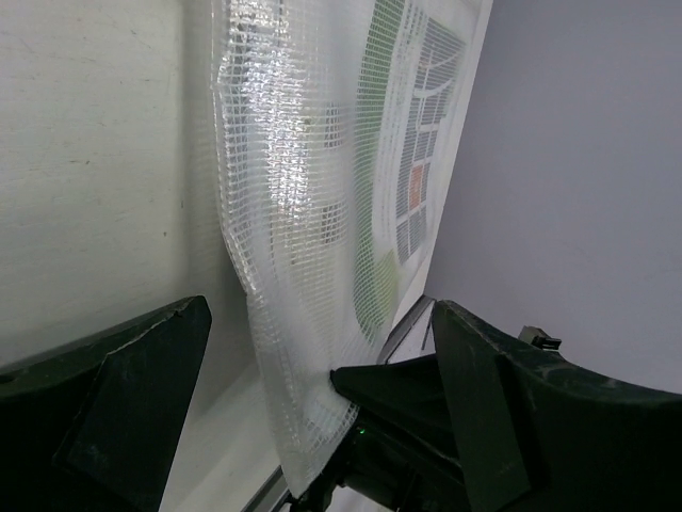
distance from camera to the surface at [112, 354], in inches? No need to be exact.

4 inches.

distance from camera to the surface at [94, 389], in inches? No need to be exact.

3 inches.

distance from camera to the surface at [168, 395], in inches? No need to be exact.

5 inches.

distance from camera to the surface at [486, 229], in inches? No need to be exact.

22 inches.

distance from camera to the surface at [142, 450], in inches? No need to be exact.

4 inches.

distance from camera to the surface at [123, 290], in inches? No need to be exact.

5 inches.

